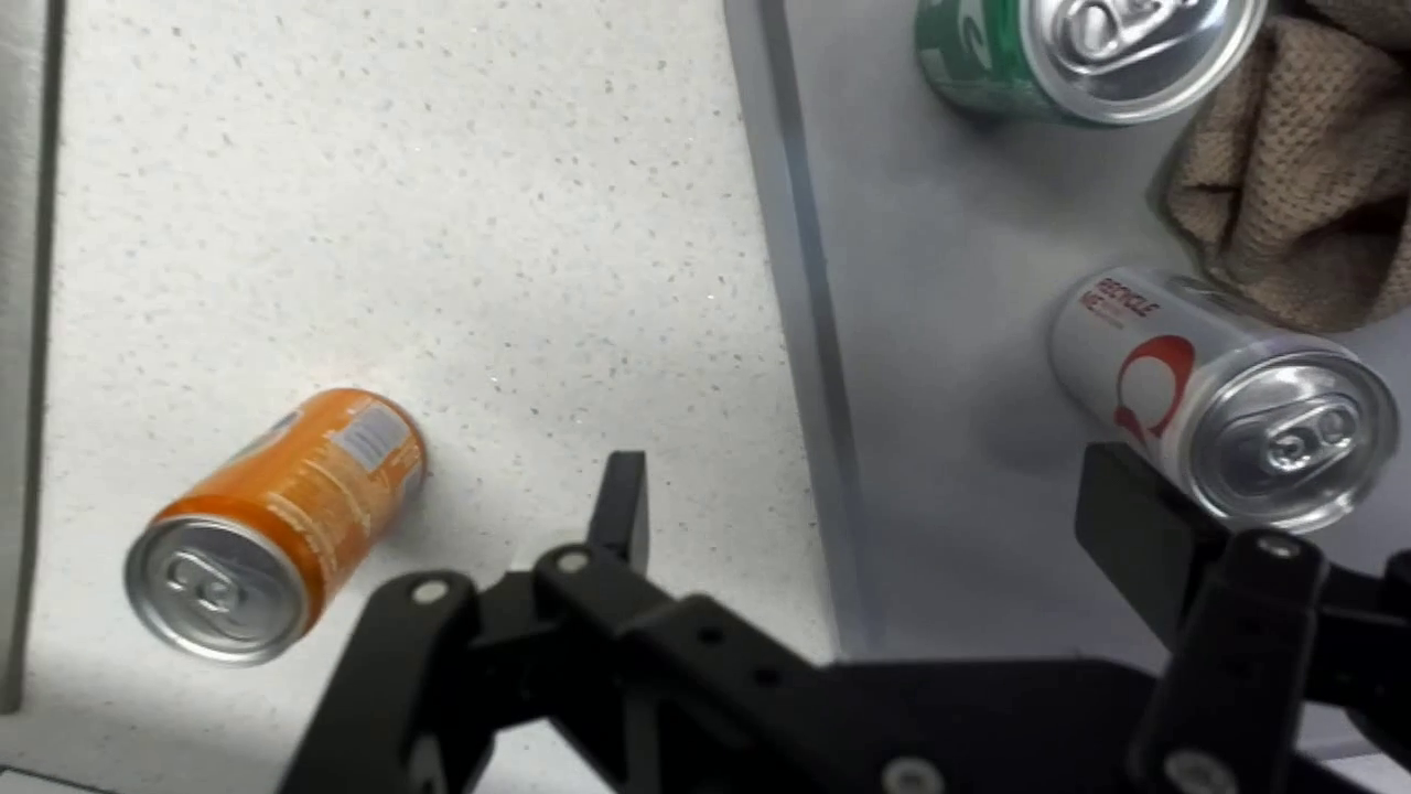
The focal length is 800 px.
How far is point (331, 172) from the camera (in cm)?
29.9
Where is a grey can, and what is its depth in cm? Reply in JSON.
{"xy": [1146, 353], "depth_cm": 24.2}
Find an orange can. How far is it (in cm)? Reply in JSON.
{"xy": [321, 486], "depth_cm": 26.6}
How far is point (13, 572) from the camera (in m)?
0.363
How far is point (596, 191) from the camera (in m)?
0.300
